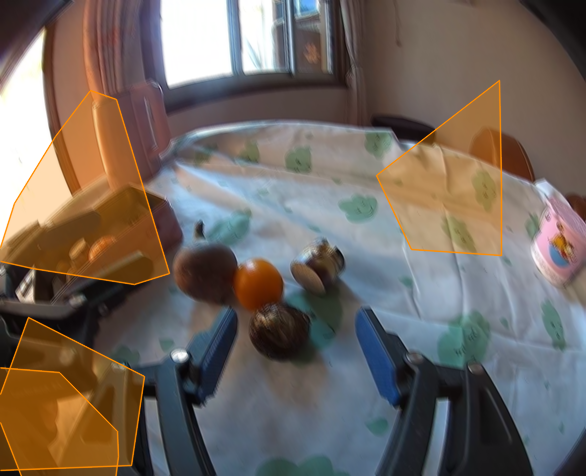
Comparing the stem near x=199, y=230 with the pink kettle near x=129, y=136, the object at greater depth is the pink kettle.
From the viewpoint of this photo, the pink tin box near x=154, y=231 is 19.1 centimeters away.
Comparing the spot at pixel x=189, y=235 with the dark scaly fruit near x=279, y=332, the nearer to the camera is the dark scaly fruit near x=279, y=332.
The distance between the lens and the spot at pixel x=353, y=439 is 9.0 centimeters.
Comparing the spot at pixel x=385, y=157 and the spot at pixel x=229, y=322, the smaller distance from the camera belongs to the spot at pixel x=229, y=322.
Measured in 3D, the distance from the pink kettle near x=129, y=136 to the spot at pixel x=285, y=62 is 163.4 centimeters.
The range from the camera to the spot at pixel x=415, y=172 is 26.1 centimeters.
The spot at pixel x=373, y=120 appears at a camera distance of 164.1 centimeters.
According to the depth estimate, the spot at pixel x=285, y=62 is 130.7 centimeters from the camera.
